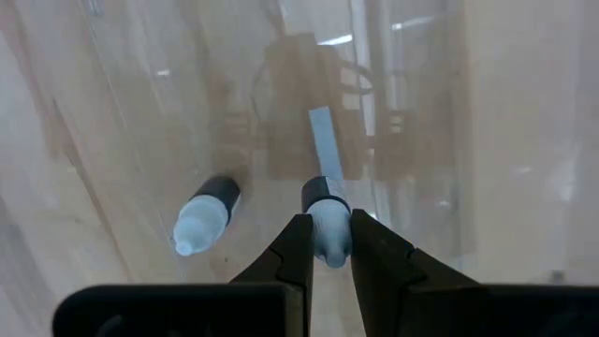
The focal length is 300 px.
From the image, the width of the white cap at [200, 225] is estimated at 1.0 inches.
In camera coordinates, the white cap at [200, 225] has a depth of 4.9 inches.
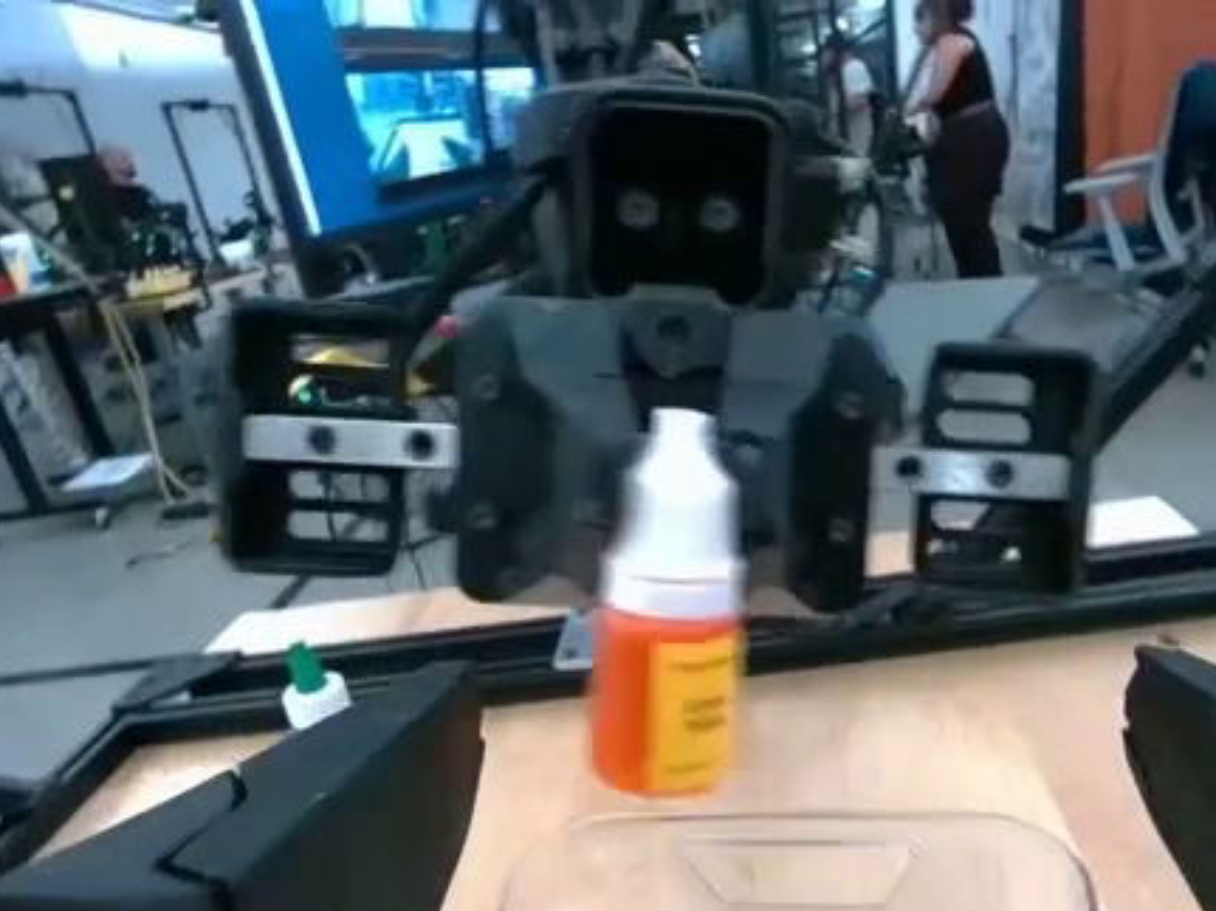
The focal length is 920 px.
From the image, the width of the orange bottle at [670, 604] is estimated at 0.7 inches.
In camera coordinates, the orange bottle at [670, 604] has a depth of 4.2 inches.
